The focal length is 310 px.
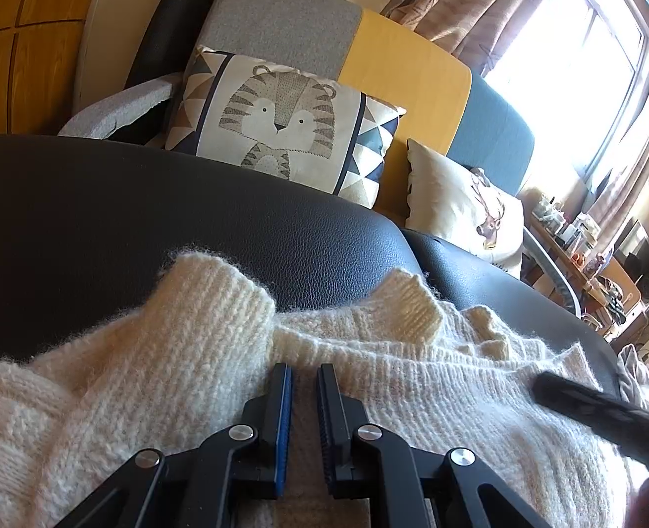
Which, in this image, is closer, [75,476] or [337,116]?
[75,476]

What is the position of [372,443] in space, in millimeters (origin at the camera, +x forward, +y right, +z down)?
(67, 13, 45)

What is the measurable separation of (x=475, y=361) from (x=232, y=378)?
143mm

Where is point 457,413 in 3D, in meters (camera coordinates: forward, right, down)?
(0.121, 0.065, 0.068)

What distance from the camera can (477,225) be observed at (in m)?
0.749

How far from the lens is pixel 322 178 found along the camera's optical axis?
2.136ft

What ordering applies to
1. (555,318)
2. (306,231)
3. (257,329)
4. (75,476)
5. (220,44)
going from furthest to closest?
(220,44) → (555,318) → (306,231) → (257,329) → (75,476)

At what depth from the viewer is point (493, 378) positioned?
0.157 m

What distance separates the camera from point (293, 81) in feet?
1.922

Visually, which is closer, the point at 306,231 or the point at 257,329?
the point at 257,329

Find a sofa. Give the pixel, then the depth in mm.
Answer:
(404, 63), 682 mm

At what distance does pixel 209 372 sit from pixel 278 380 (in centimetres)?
2.4

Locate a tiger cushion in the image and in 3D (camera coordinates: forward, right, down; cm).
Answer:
(277, 122), at (59.2, -9.4, -30.2)

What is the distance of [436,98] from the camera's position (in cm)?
73.6

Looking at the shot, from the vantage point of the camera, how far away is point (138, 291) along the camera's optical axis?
135mm

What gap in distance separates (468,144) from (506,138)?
18.6cm

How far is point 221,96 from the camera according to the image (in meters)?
0.545

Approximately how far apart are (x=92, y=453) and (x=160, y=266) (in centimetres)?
11.3

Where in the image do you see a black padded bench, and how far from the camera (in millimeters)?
(57, 222), 139 millimeters

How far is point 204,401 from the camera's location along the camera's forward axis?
0.081m

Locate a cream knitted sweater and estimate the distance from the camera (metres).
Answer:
[185, 391], 0.080 metres

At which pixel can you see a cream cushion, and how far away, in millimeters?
[459, 203], 726 millimeters
